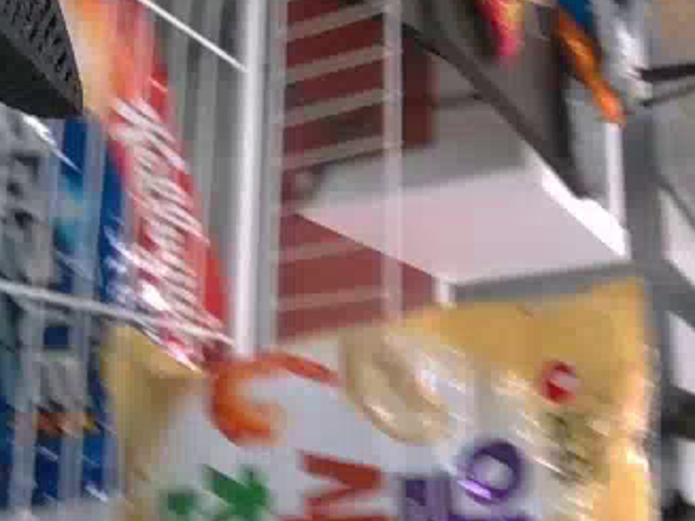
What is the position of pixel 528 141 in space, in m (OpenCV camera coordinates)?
(0.317, -0.208, 1.465)

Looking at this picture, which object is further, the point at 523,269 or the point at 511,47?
the point at 523,269

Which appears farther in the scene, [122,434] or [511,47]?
[511,47]

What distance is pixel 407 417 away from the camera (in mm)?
337

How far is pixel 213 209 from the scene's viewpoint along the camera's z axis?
18.34 inches

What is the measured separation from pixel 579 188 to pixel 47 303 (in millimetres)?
1415

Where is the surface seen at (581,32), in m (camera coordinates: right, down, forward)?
(0.423, -0.411, 1.514)

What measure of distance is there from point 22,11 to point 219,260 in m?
0.33

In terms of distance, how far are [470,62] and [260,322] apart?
2.811 ft

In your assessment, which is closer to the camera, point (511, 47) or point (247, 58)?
point (247, 58)

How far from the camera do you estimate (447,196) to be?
6.390 ft

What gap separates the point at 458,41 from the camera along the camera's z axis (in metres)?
1.21

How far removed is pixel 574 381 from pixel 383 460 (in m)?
0.08

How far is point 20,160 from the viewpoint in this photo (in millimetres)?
406

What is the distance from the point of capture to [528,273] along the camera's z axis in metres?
2.59

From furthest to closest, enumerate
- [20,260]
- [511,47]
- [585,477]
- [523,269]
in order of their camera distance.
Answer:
[523,269] → [511,47] → [20,260] → [585,477]

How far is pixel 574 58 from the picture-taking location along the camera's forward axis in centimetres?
154.2

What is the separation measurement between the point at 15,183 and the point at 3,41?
286 millimetres

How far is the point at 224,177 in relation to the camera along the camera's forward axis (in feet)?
1.55

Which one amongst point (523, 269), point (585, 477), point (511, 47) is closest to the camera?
point (585, 477)

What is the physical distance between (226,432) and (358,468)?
0.06 metres

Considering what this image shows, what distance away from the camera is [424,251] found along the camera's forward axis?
2.43m

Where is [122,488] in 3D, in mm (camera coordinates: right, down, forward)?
(-100, 102, 375)
